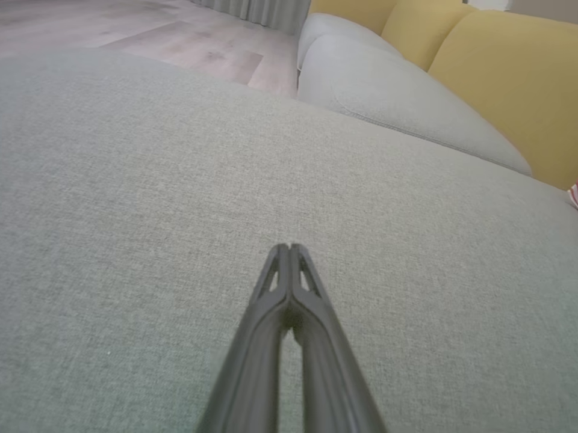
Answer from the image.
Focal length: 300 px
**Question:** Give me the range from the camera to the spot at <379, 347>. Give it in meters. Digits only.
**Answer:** 0.167

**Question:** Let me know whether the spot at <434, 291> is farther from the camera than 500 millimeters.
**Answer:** no

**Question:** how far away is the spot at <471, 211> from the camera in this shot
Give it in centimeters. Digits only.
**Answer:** 29.6

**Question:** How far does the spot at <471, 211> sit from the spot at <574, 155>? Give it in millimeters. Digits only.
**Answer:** 636

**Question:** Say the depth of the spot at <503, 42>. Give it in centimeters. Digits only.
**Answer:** 103.3

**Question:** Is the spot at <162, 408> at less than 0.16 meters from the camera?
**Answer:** yes

